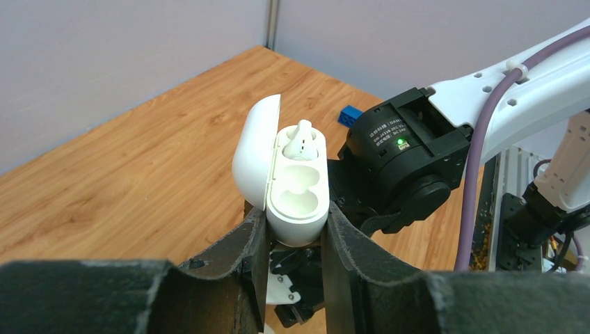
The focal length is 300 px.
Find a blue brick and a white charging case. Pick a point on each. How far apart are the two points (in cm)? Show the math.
Blue brick: at (347, 113), depth ≈ 69.3 cm
White charging case: at (281, 184), depth ≈ 11.6 cm
Difference in the image plane ≈ 17.8 cm
Depth difference = 69.3 - 11.6 = 57.7 cm
Straight-line distance = √(difference in the image plane² + depth difference²) = √(17.8² + 57.7²) = 60.4 cm
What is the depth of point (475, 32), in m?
0.67
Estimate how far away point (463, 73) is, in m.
0.73
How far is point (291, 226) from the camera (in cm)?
10.6
